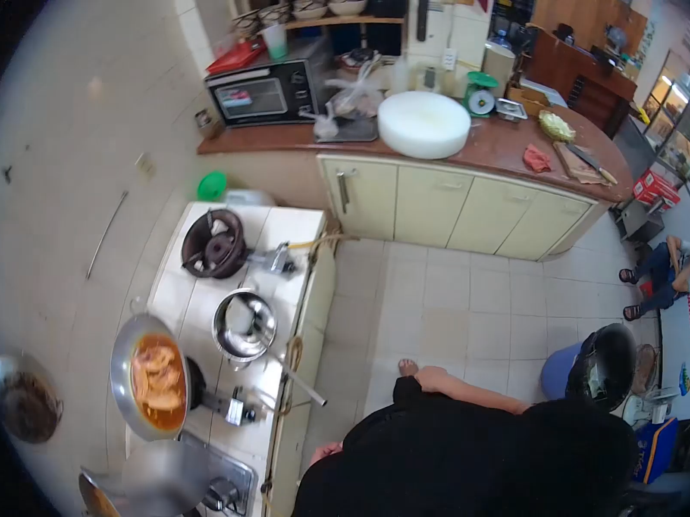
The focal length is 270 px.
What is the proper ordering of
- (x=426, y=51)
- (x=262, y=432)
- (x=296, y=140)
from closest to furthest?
(x=262, y=432)
(x=426, y=51)
(x=296, y=140)

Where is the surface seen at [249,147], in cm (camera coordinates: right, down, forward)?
(-50.9, -56.9, 123.4)

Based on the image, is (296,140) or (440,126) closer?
(440,126)

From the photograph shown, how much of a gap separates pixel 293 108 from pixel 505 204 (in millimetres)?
1126

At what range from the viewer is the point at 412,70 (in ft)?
3.26

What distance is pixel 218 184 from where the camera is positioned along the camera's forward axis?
1.35m

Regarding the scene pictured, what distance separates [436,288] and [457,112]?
1.04 meters

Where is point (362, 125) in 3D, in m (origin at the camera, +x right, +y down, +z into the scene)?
(0.069, -0.604, 1.100)

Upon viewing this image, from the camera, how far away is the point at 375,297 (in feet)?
5.33

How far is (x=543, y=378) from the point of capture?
1.12m

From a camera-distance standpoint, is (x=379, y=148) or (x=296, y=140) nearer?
(x=379, y=148)

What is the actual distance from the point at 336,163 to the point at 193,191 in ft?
2.70

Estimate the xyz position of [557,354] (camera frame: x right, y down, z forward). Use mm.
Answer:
(1191, 572, 1082)

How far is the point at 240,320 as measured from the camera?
2.914 feet

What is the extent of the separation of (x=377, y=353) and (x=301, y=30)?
5.704ft

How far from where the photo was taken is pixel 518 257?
59.26 inches

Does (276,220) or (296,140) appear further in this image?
(296,140)

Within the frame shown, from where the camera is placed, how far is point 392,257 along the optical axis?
66.72 inches

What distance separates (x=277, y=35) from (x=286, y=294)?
3.512 ft

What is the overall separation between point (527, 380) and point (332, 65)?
6.716 feet

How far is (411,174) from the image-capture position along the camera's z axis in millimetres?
1133

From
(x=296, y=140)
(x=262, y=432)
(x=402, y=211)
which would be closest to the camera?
(x=262, y=432)

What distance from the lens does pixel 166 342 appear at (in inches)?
28.79
